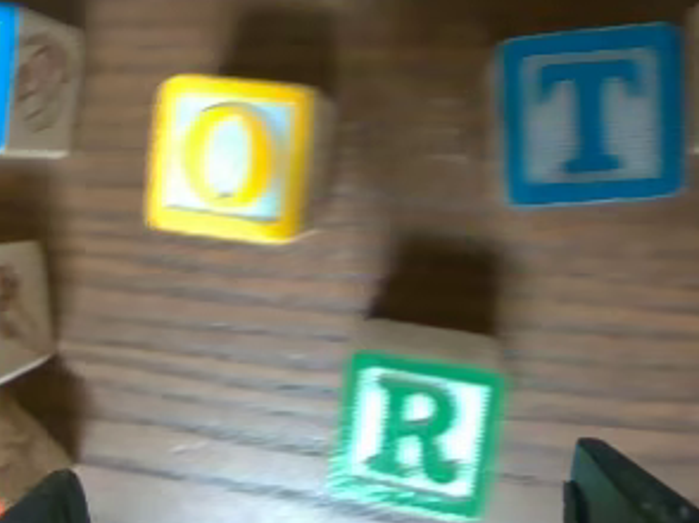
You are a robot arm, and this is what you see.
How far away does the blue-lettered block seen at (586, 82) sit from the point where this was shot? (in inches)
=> 5.3
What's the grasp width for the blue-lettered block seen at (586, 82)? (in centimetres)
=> 3.1
